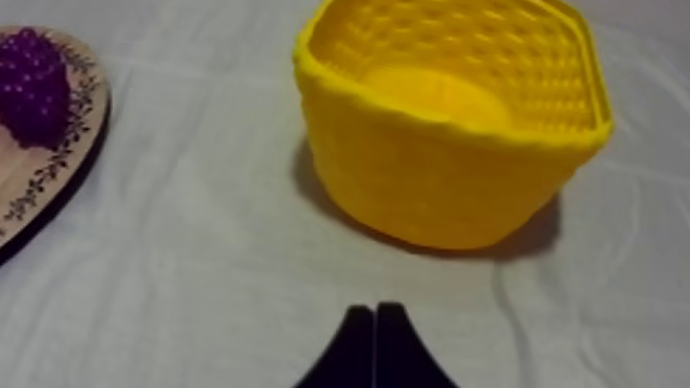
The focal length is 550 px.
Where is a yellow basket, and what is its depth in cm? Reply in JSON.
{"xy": [435, 151], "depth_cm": 26.5}
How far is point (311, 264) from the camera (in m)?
0.312
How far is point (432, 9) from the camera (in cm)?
42.5
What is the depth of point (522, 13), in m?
0.415
